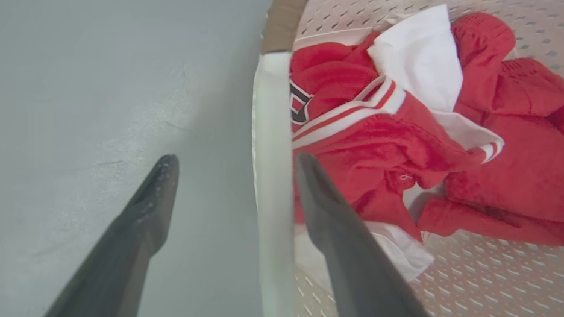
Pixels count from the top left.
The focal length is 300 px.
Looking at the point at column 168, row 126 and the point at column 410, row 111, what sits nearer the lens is the point at column 410, row 111.
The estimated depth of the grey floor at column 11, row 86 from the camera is 22.0 cm.
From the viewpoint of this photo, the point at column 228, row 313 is 29.8 cm away.
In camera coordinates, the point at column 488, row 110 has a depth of 23.6 cm.
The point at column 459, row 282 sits 25.2 cm from the camera.
